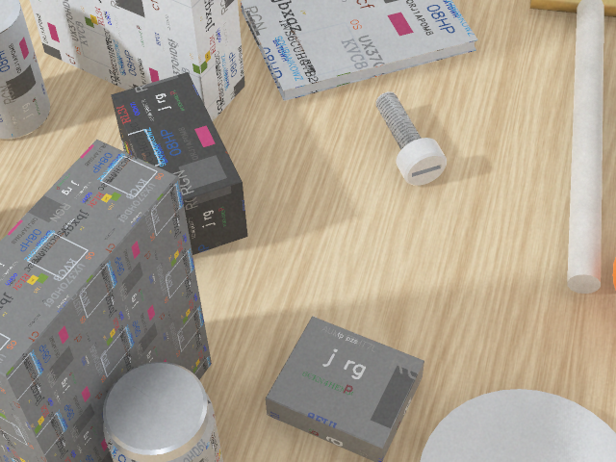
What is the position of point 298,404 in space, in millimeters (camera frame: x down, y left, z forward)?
(120, 6, 726)

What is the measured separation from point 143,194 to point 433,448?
0.273m

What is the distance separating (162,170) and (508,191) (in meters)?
0.363

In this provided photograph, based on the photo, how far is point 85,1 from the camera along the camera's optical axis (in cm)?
88.6

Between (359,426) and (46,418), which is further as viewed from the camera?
(359,426)

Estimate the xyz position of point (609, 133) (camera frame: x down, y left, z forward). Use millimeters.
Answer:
(-84, -260, 909)

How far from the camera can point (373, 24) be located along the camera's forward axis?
0.979 m

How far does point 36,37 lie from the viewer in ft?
3.268

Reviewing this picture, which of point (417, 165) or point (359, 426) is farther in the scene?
point (417, 165)

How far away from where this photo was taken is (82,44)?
937mm

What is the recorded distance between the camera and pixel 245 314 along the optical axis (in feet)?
2.634

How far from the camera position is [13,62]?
0.854 meters

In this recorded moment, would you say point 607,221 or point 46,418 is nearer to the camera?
point 46,418

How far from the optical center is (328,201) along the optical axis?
2.850ft

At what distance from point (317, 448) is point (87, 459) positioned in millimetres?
165

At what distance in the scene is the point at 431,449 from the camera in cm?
71.7

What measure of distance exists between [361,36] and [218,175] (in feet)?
0.822
